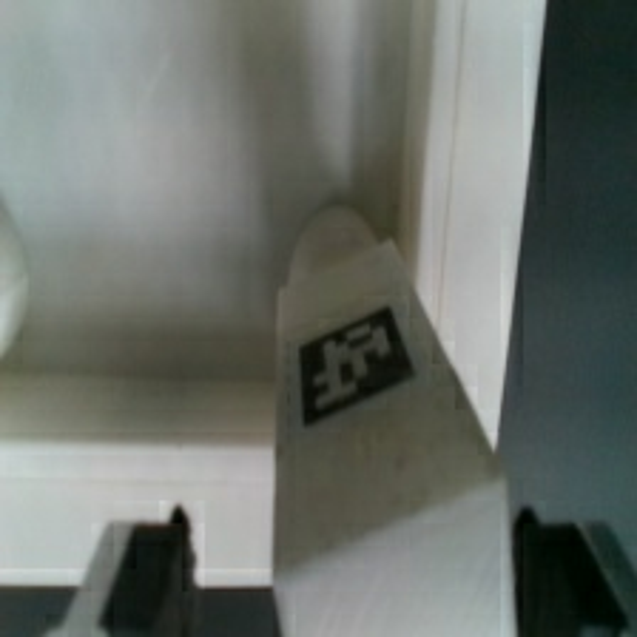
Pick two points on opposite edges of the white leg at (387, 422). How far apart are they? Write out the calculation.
True size ≈ 3.4 cm
Edge pixels: (277, 422), (479, 422)
Size in pixels = 479 − 277 = 202 px
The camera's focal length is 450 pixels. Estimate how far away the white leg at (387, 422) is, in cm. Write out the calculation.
Distance = focal length × true size ÷ size in pixels = 450 × 3.4 ÷ 202 = 7.6 cm
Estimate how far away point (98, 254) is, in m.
0.143
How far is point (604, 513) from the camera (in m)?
0.179
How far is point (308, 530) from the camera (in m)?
0.063
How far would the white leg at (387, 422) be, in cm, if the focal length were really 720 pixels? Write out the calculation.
Distance = focal length × true size ÷ size in pixels = 720 × 3.4 ÷ 202 = 12.1 cm
